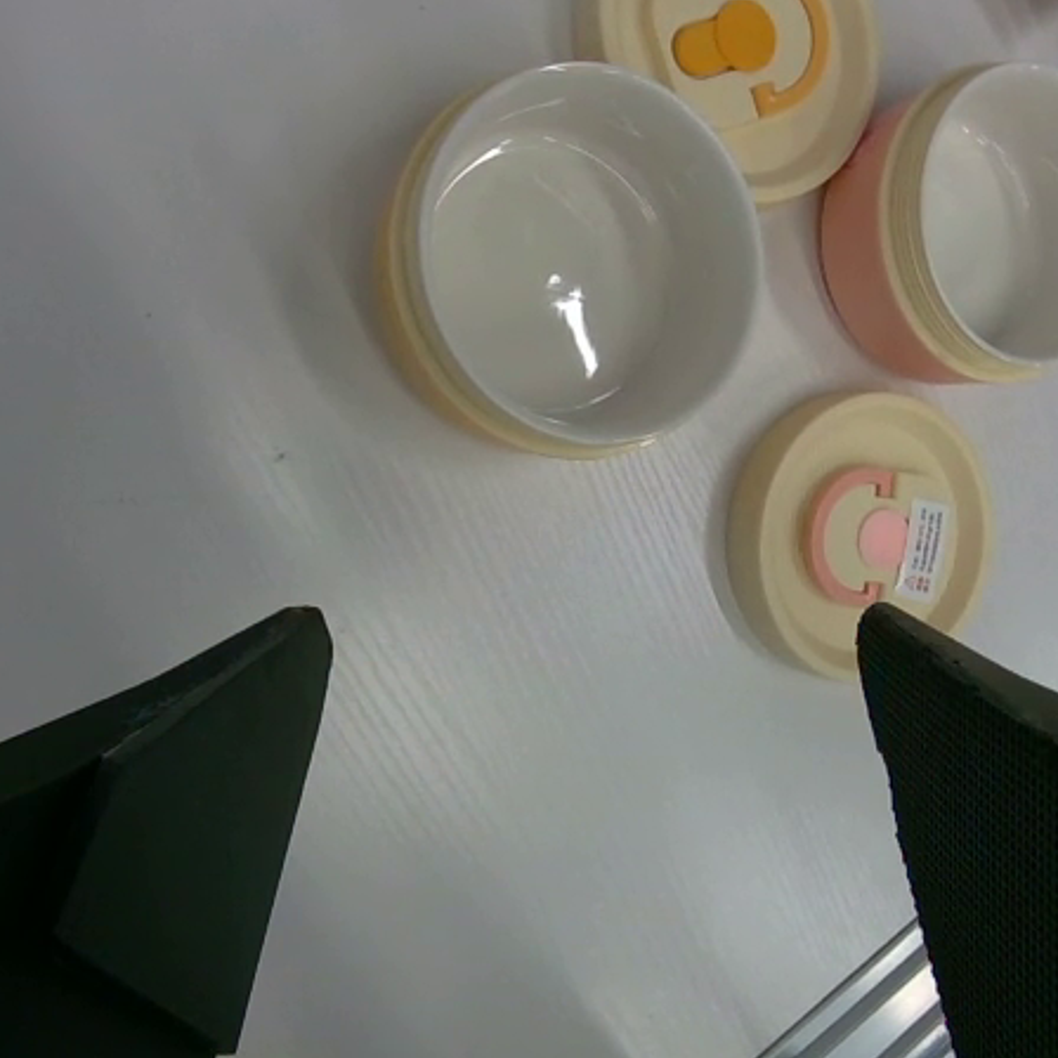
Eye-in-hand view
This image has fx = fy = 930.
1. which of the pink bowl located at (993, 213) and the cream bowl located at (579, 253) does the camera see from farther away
The pink bowl
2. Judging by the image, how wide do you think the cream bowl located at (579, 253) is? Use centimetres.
About 11.3cm
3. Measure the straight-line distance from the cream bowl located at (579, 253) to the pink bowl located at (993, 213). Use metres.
About 0.185m
